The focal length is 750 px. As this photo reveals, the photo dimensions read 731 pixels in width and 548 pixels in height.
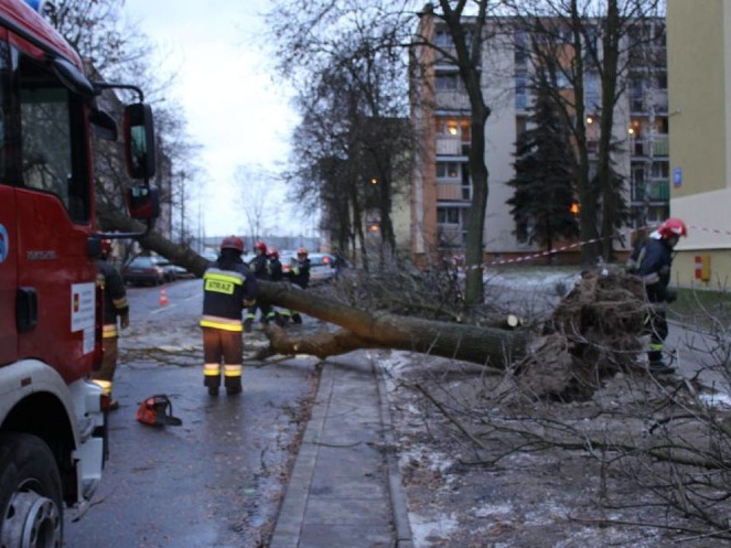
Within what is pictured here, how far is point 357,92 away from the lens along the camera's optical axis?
22.6m

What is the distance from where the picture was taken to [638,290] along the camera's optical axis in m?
7.34

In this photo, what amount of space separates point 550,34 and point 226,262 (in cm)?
1603

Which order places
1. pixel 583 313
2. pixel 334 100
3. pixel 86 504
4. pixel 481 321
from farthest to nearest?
pixel 334 100
pixel 481 321
pixel 583 313
pixel 86 504

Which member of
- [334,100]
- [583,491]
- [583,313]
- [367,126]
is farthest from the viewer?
[367,126]

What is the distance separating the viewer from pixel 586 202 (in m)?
24.6

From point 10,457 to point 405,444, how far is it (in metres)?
3.76

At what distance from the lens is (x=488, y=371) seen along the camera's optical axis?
27.1 feet

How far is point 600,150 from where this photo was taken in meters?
24.8

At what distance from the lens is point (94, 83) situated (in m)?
3.98

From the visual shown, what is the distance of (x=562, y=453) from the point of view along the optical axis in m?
5.31

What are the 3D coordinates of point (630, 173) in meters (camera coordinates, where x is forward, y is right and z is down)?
(49.66, 17.17, -6.52)

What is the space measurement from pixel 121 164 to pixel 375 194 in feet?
63.4

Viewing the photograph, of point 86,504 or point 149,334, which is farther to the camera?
point 149,334

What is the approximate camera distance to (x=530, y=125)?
48.8 m

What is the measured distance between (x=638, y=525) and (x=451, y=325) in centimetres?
505

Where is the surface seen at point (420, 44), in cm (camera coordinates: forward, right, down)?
(1535, 112, -468)

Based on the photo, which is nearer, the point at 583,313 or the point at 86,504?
the point at 86,504

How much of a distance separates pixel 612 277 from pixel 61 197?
218 inches

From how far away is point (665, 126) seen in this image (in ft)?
157

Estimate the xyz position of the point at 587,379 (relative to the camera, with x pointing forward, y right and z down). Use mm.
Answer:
(6665, 1936, 927)

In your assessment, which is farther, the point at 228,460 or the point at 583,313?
the point at 583,313

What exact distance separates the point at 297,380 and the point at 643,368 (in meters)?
4.72
